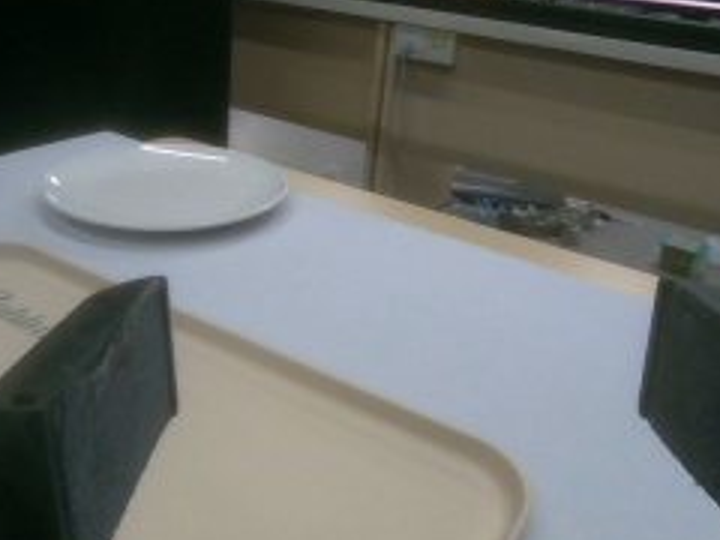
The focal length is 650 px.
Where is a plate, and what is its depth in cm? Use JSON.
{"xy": [166, 190], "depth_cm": 55.5}
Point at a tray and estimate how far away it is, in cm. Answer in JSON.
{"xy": [313, 496], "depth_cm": 27.2}
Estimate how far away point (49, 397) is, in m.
0.065
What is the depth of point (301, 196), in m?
0.576
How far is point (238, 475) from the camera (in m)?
0.278
